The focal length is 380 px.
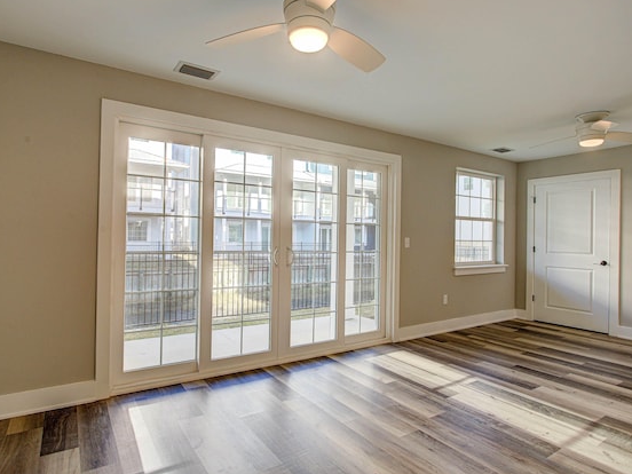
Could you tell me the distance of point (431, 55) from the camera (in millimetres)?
2596

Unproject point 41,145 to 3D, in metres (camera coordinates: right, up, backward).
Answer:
(-1.89, 0.63, -2.51)

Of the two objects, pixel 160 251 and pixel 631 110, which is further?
pixel 631 110

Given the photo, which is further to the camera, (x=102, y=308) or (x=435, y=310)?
(x=435, y=310)

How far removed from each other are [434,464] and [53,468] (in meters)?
2.02

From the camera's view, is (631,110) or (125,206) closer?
(125,206)

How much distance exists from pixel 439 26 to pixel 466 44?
314 mm

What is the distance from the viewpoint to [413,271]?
470cm

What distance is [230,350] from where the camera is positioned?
11.1 ft

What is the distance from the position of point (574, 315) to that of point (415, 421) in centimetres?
417

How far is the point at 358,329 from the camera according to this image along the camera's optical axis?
4.29 metres

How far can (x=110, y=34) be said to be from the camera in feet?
7.60

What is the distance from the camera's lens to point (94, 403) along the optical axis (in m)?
2.65

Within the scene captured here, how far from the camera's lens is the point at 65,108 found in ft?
8.50

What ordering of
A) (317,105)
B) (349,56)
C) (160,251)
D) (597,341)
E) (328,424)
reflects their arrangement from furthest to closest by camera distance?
(597,341), (317,105), (160,251), (328,424), (349,56)

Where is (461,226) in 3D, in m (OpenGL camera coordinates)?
(2.05, 0.15, -5.39)

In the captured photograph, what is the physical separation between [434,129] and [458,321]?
2.58 m

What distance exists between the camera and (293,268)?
12.2 feet

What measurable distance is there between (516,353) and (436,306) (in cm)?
104

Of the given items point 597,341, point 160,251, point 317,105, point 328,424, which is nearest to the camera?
point 328,424

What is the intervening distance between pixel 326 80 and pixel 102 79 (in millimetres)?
1701

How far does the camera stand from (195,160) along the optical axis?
3166 millimetres

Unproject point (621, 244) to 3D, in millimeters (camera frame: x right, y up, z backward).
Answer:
(3908, -96, -5005)
